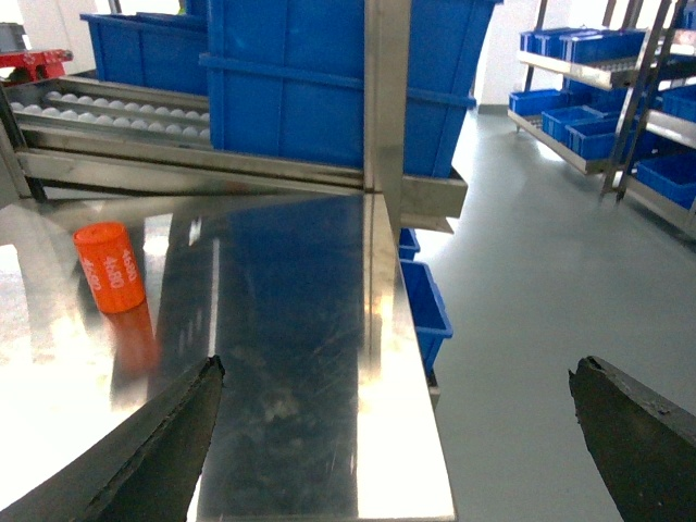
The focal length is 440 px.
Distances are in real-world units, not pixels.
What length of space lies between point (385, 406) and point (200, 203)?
512mm

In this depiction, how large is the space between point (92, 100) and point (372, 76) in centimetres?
83.3

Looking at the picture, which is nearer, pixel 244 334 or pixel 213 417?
pixel 213 417

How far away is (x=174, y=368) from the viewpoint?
382mm

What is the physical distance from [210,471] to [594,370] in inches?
10.88

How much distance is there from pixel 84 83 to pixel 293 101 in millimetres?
710

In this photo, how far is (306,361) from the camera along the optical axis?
0.391 meters

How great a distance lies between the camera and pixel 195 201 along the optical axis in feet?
2.376

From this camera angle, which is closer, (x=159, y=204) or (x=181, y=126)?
(x=159, y=204)

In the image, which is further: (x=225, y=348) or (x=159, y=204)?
(x=159, y=204)

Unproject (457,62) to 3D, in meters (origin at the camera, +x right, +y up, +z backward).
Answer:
(0.173, 0.352, -0.730)

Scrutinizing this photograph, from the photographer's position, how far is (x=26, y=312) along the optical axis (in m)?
0.450

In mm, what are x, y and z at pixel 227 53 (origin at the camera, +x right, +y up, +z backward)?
(-215, 368, -734)

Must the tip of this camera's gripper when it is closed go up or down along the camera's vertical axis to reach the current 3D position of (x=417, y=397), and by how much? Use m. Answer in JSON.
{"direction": "down", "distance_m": 0.081}

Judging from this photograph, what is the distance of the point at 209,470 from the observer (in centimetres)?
29.4

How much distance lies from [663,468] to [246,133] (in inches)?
32.38

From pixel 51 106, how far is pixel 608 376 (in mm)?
1287

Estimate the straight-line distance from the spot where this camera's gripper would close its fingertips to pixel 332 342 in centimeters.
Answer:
31.8

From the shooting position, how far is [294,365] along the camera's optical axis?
1.267 feet

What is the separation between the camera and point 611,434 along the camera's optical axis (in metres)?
0.086

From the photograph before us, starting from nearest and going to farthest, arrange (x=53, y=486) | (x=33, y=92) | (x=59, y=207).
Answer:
1. (x=53, y=486)
2. (x=59, y=207)
3. (x=33, y=92)

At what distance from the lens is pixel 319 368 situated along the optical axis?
0.384 m

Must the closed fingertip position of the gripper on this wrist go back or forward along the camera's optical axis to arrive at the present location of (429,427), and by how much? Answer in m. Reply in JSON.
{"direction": "forward", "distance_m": 0.226}

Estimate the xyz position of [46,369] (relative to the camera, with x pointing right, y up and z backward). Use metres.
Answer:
(-0.269, -0.086, -0.378)

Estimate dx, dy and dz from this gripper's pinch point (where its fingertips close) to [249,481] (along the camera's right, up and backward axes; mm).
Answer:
(-79, -117, -186)

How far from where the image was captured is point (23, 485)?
28.5 centimetres

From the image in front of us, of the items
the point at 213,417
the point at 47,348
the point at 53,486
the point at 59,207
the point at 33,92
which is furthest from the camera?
the point at 33,92
